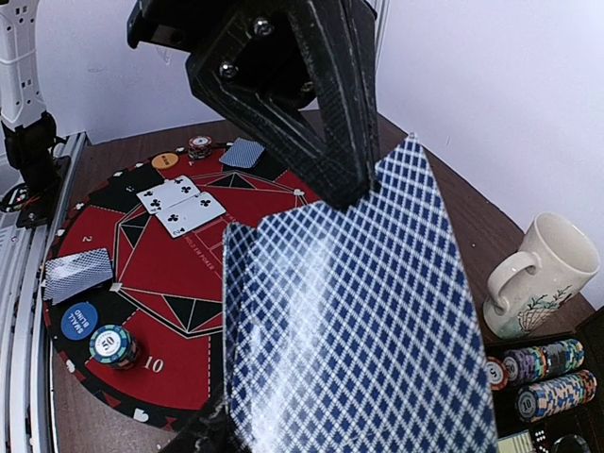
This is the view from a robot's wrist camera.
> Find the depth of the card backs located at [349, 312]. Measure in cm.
around 7.5 cm
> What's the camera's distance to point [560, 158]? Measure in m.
around 0.393 m
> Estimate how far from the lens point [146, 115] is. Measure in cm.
around 64.1 cm
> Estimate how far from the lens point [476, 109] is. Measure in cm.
around 52.7 cm
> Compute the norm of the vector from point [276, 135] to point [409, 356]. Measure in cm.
around 7.5 cm
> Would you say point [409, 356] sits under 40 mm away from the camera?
no
